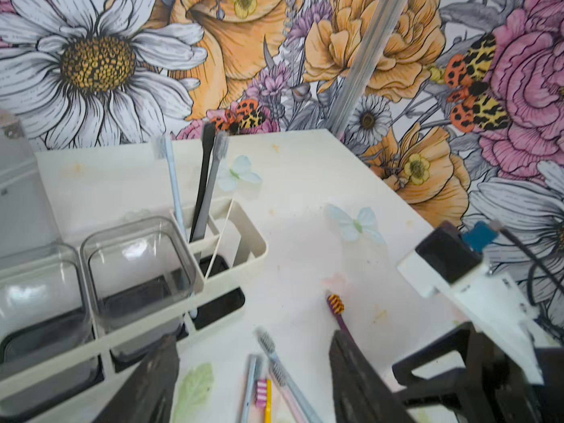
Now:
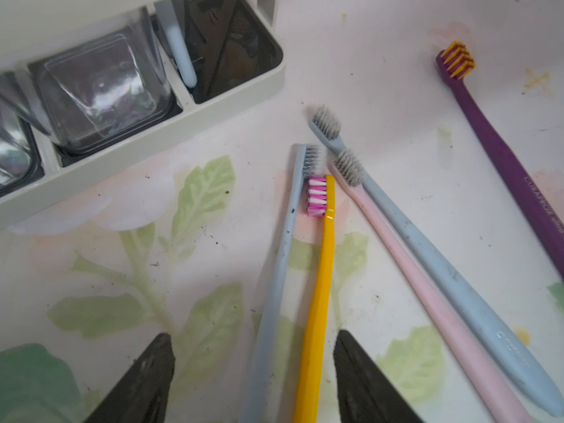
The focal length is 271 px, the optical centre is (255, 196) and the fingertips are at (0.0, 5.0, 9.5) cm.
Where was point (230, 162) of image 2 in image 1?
[211, 367]
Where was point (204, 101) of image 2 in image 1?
[201, 328]
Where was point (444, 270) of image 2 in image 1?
out of view
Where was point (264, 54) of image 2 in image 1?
[235, 297]
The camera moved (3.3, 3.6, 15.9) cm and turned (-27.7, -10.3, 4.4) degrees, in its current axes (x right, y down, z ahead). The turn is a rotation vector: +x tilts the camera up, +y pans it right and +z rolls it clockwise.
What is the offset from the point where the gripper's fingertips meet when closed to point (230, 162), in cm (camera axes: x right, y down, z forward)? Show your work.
Match in image 1: (211, 367)
Lens distortion: small, but non-square pixels can throw off triangulation
Estimated depth ≈ 16.7 cm
Right of the camera = (x - centre x) * depth / focal length = (230 - 255) * 16.7 / 271 = -1.5 cm
Down from the camera = (y - centre y) * depth / focal length = (162 - 196) * 16.7 / 271 = -2.1 cm
From the fingertips = (right, down, depth) - fingertips = (-1.5, -2.1, 16.7) - (0.0, 5.0, 9.5) = (-1.5, -7.1, 7.2) cm
Would the fingertips close on that exact spot? no
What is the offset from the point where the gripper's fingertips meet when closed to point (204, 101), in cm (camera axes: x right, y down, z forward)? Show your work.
Match in image 1: (201, 328)
Lens distortion: small, but non-square pixels can throw off triangulation
Estimated depth ≈ 16.0 cm
Right of the camera ≈ -3.0 cm
Down from the camera ≈ -5.2 cm
From the fingertips = (right, down, depth) - fingertips = (-3.0, -5.2, 16.0) - (0.0, 5.0, 9.5) = (-3.0, -10.2, 6.5) cm
Would the fingertips close on that exact spot? no
